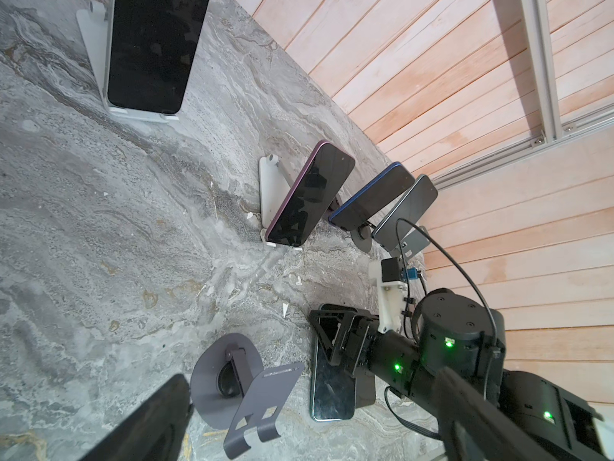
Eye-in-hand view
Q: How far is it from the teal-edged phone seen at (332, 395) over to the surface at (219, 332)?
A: 19.5 cm.
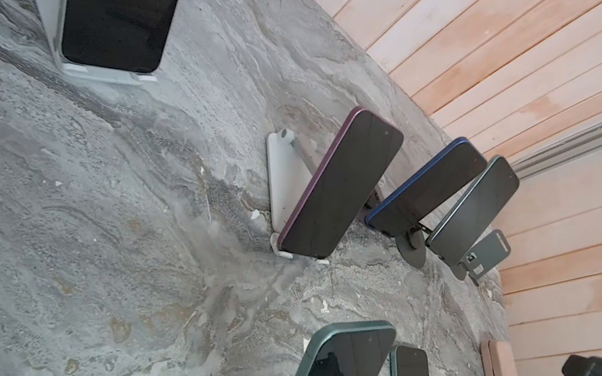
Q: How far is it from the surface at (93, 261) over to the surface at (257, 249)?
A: 13.9 cm.
